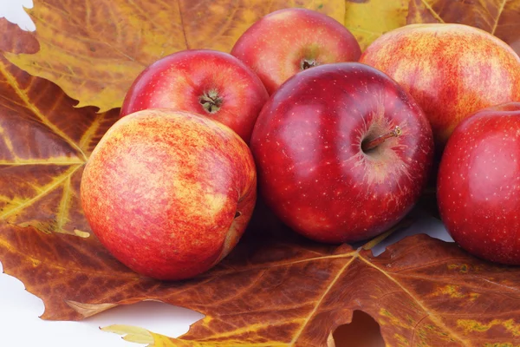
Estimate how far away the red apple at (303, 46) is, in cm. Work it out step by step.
Edge pixels: (245, 64), (343, 25)
Actual span: about 5.2 cm
Span in the image = sqrt((343 - 245)^2 + (64 - 25)^2) = 105 px
Focal length: about 1200 px
Distance = focal length * actual span / span in the image = 1200 * 5.2 / 105 = 59.4 cm
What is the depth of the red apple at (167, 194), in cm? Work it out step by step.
Edge pixels: (80, 194), (256, 194)
Actual span: about 7.0 cm
Span in the image = 256 - 80 = 176 px
Distance = focal length * actual span / span in the image = 1200 * 7.0 / 176 = 47.7 cm
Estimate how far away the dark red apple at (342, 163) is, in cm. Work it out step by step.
Edge pixels: (250, 145), (434, 145)
Actual span: about 7.7 cm
Span in the image = 434 - 250 = 184 px
Distance = focal length * actual span / span in the image = 1200 * 7.7 / 184 = 50.2 cm
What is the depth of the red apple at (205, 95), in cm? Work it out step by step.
Edge pixels: (136, 77), (264, 104)
Actual span: about 5.9 cm
Span in the image = sqrt((264 - 136)^2 + (104 - 77)^2) = 131 px
Distance = focal length * actual span / span in the image = 1200 * 5.9 / 131 = 54.0 cm
